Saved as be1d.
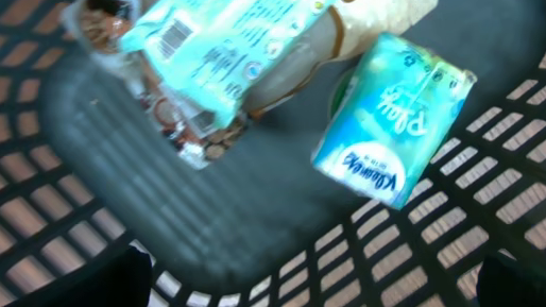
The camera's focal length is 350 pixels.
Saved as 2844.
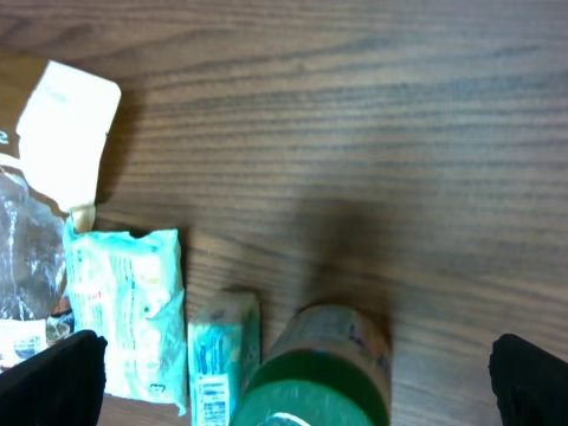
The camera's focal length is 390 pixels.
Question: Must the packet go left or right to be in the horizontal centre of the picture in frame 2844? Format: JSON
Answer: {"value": "right"}

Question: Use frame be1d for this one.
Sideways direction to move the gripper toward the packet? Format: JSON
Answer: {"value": "right"}

